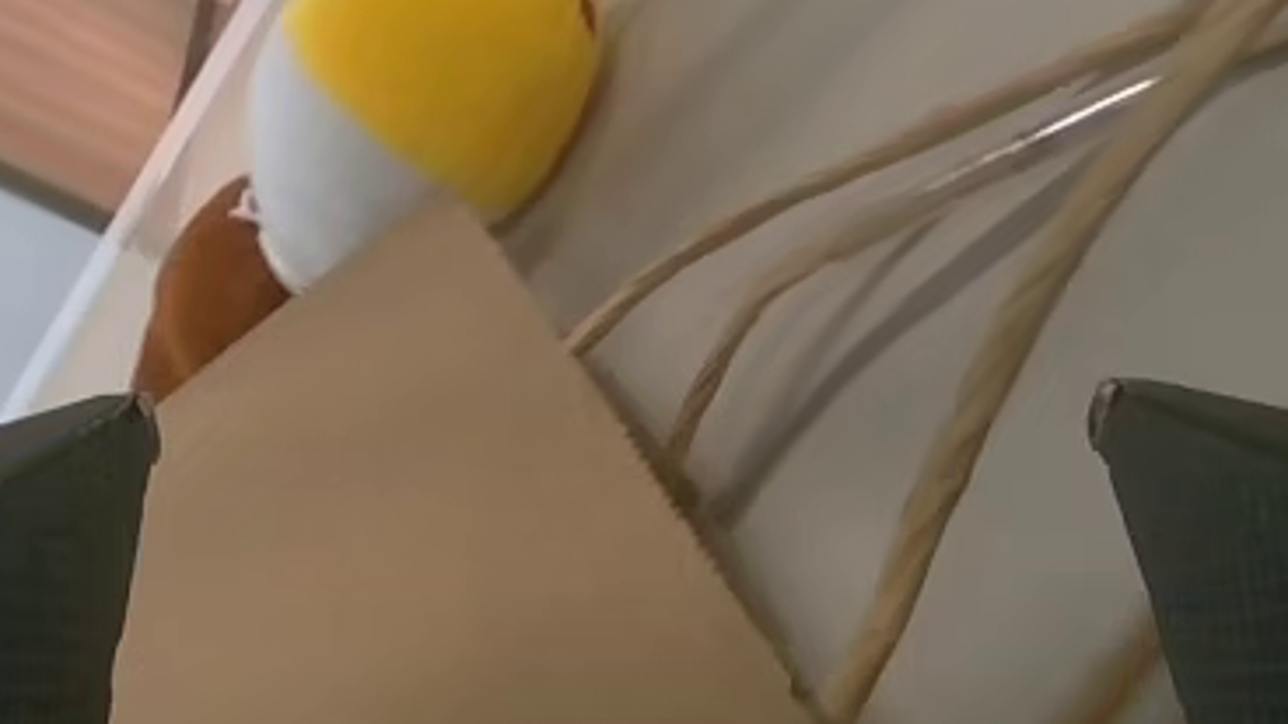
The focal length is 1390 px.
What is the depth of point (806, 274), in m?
0.20
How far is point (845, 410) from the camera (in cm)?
17.3
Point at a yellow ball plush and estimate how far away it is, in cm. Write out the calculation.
Position in the image: (432, 61)
Endpoints: (254, 132), (597, 10)
Span in pixels = sqrt((597 - 254)**2 + (132 - 10)**2) = 364 px
Physical span ~ 7.5 cm
Depth = focal length * physical span / span in pixels = 1390 * 7.5 / 364 = 28.6 cm
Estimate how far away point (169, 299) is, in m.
0.35
